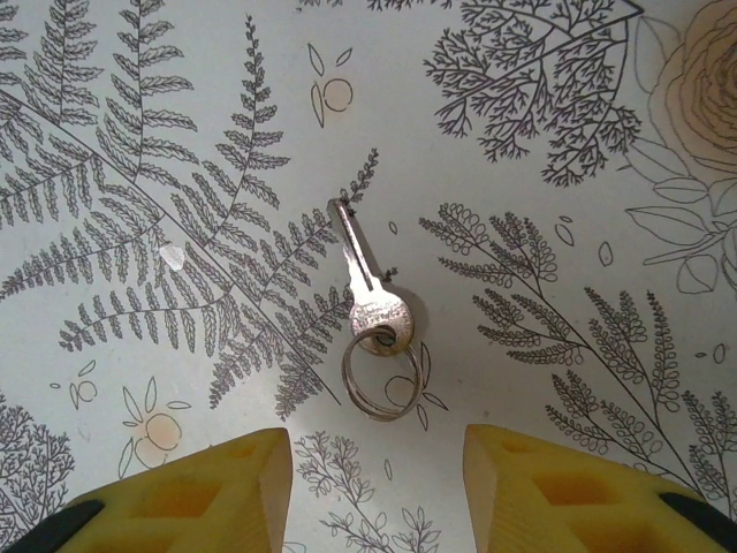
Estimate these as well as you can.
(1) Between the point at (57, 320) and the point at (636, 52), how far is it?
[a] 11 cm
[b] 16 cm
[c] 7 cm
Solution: b
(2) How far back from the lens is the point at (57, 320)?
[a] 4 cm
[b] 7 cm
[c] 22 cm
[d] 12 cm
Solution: d
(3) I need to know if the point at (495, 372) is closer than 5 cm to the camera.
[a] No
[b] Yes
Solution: a
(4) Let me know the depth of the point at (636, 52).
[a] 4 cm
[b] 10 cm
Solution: b
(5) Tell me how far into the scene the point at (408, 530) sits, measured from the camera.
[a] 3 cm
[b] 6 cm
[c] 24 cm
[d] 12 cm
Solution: d
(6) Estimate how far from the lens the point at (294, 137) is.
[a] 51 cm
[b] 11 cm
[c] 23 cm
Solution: b
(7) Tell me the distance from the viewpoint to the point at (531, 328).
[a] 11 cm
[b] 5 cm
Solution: a
